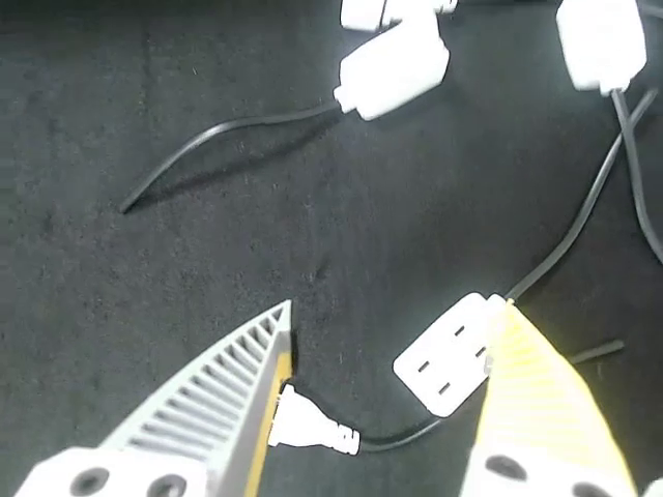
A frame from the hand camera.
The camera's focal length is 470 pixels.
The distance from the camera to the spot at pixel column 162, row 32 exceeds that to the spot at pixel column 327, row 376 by 4.5 cm.
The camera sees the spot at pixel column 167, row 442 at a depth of 8.1 cm.
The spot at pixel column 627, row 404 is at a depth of 20.7 cm.
